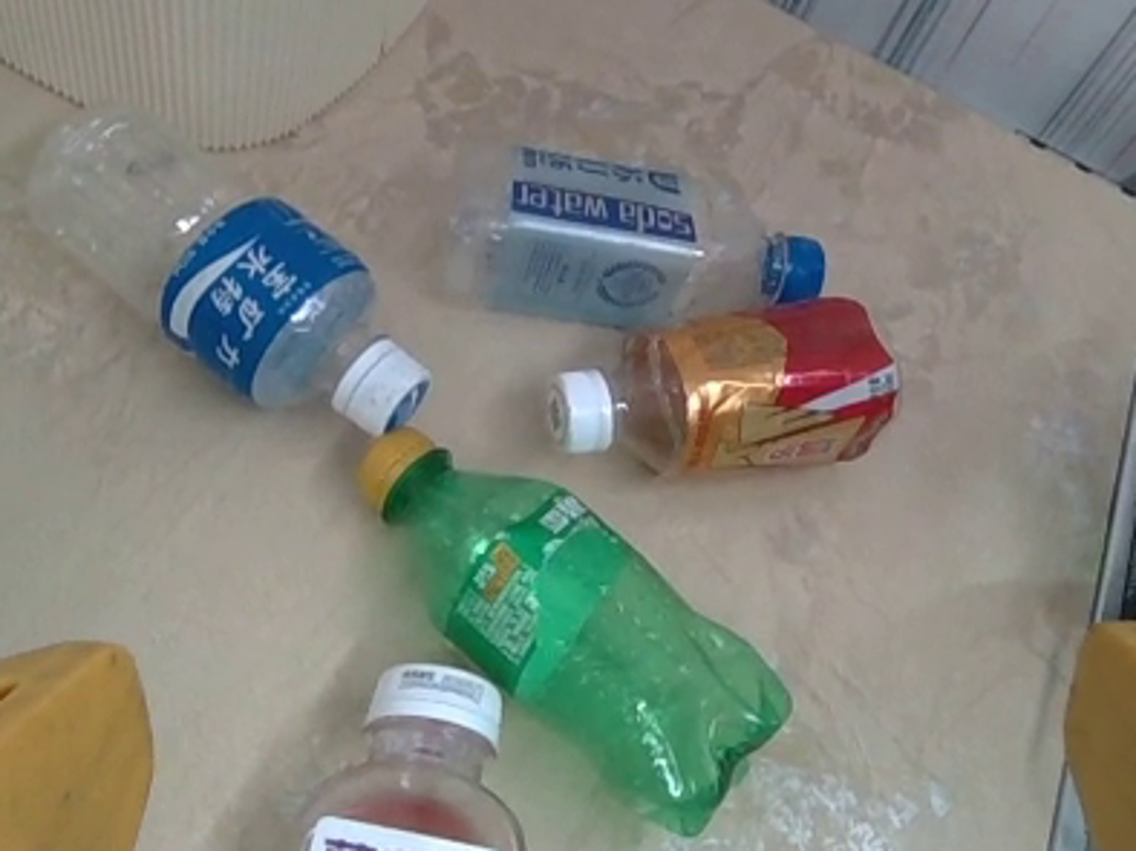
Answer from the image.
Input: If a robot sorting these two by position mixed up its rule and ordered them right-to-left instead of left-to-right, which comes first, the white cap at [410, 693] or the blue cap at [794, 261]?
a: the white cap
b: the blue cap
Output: b
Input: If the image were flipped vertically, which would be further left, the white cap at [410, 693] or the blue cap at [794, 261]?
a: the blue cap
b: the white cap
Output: b
